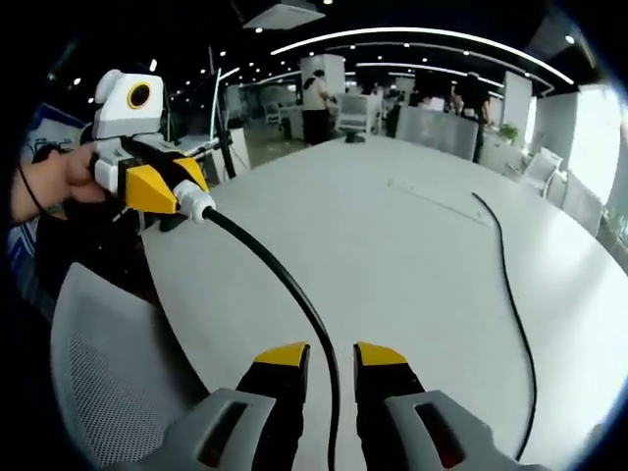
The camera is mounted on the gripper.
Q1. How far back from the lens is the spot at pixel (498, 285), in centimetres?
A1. The camera is 25.7 centimetres from the spot at pixel (498, 285).

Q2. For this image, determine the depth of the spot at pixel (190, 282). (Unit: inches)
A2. The camera is 11.7 inches from the spot at pixel (190, 282).

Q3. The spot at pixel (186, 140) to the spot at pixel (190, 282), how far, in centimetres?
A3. They're about 71.5 centimetres apart.

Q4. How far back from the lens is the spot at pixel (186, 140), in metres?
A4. Close to 0.664 metres.

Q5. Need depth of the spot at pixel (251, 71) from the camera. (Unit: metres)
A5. The spot at pixel (251, 71) sits about 3.626 metres away.

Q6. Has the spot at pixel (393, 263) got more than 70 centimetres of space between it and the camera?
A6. no

